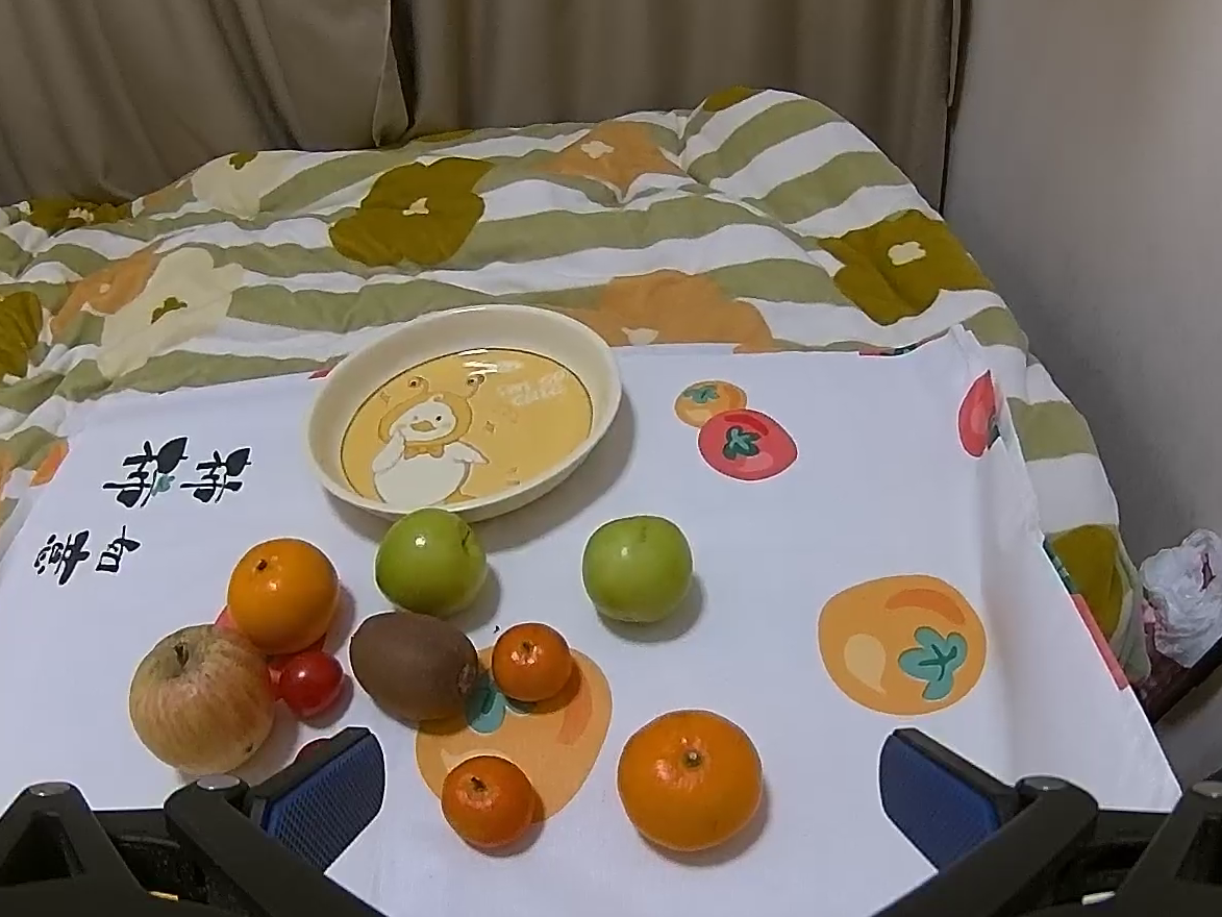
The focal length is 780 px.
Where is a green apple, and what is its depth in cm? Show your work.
Pixel: (430, 560)
Endpoints: (378, 550), (486, 574)
Size in pixels = sqrt((486 - 378)**2 + (574 - 550)**2) = 111 px
True size ~ 5.6 cm
Depth = focal length * true size / size in pixels = 780 * 5.6 / 111 = 39.4 cm
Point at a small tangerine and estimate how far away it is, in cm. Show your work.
Pixel: (531, 659)
Endpoints: (512, 626), (551, 703)
Size in pixels = sqrt((551 - 512)**2 + (703 - 626)**2) = 86 px
True size ~ 4.0 cm
Depth = focal length * true size / size in pixels = 780 * 4.0 / 86 = 36.3 cm
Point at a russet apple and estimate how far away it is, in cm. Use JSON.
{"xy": [200, 698], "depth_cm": 30.0}
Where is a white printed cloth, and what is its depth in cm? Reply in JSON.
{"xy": [873, 495], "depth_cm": 43.4}
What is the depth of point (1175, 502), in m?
0.780
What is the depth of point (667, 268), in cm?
90.2
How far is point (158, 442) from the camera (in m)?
0.507
